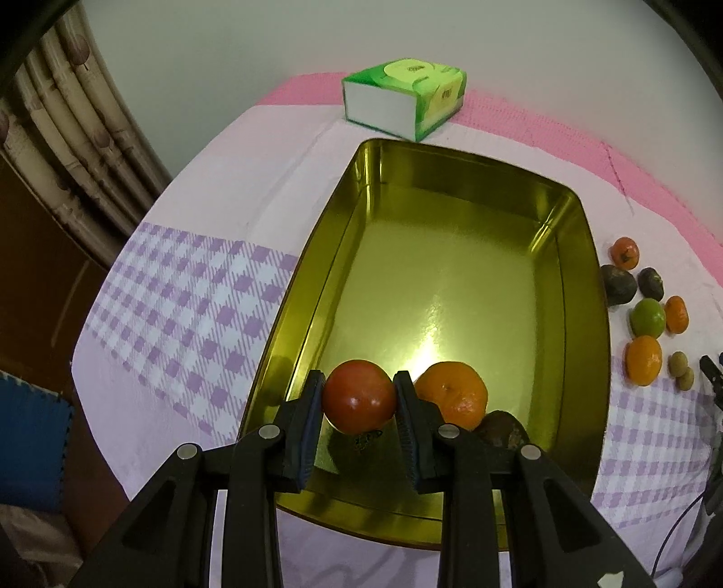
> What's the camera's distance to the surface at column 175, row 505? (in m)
0.043
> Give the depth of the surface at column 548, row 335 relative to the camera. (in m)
0.160
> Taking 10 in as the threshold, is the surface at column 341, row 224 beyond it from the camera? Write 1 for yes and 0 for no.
0
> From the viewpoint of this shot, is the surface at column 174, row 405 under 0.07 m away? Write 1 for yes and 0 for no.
0
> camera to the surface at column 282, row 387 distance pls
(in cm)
13.9
